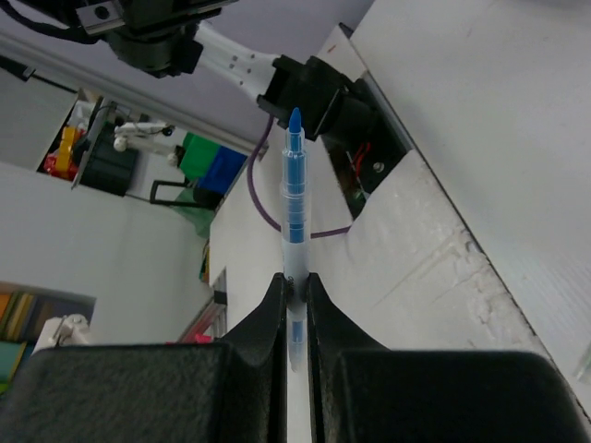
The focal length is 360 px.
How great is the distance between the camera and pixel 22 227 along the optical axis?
7.848 ft

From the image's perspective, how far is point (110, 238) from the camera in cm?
262.8

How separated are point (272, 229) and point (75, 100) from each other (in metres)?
3.551

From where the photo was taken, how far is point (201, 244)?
9.678 feet

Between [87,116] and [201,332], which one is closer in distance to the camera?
[201,332]

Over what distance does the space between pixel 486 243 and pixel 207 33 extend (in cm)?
39.9

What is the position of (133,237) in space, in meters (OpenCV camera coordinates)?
(-1.274, 0.079, 2.717)

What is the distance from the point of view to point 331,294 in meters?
0.471

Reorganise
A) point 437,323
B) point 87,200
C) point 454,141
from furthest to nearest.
1. point 87,200
2. point 454,141
3. point 437,323

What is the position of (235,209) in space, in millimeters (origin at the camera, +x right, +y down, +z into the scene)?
(-164, -44, 880)

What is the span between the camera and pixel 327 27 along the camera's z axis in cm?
67.1

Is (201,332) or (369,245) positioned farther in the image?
(201,332)

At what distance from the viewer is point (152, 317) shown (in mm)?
2447

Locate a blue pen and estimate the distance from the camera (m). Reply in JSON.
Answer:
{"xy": [293, 208], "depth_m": 0.117}

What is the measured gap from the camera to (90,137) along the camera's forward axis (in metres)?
0.846

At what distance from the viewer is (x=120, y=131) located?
1.376m

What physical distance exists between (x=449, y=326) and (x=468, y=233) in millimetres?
84

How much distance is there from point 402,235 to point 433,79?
0.191m
